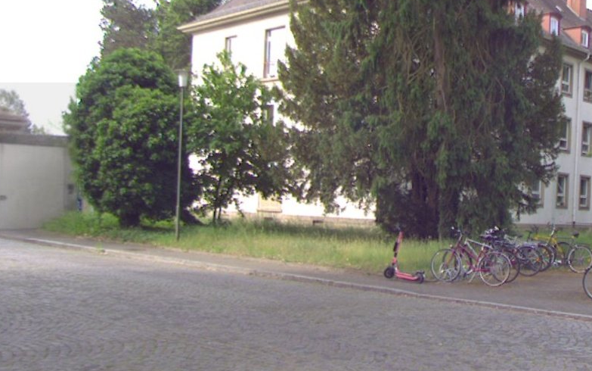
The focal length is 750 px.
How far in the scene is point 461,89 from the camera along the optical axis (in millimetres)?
21093

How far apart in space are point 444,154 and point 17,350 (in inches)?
561

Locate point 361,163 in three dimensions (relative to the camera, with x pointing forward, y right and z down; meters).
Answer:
(21.79, 1.95, -0.63)

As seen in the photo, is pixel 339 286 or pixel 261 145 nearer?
pixel 339 286

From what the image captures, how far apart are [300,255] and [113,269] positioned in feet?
16.9

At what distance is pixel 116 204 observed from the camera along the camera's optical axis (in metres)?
28.2

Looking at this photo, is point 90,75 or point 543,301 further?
point 90,75

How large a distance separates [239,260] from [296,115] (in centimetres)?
596

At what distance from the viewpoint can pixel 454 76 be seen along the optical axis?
24.3 meters

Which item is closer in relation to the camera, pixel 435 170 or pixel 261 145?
pixel 435 170

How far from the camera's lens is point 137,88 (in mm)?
27918

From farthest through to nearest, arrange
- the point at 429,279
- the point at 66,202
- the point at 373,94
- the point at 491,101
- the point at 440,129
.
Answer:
the point at 66,202 → the point at 373,94 → the point at 491,101 → the point at 440,129 → the point at 429,279

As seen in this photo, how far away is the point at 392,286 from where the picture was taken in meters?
14.5

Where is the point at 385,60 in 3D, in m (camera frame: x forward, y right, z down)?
(22.25, 2.68, -3.54)

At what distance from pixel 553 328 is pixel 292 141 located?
1522cm

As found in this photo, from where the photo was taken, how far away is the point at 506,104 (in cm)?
2203

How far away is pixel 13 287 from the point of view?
13.4m

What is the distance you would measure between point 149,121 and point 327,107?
6.52 metres

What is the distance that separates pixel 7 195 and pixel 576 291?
54070 millimetres

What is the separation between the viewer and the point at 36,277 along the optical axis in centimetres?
1488

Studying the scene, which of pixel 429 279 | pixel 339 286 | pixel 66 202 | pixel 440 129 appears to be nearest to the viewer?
pixel 339 286

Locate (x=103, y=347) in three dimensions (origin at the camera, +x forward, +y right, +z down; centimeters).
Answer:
(801, -195, 161)

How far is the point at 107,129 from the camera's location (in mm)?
26861
